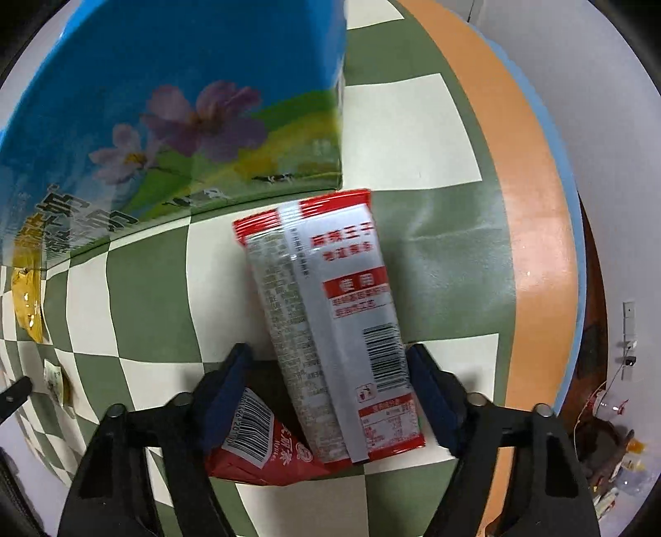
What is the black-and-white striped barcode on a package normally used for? Scanning to identify the product.
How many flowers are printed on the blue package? There are two flowers printed on the blue package.
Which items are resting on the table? A blue floral package, red-and-white packets, a shiny gold wrapper and a small pale wrapper are resting on the table.
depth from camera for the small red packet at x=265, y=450 about 8.2 centimeters
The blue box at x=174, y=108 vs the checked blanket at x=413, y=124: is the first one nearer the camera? yes
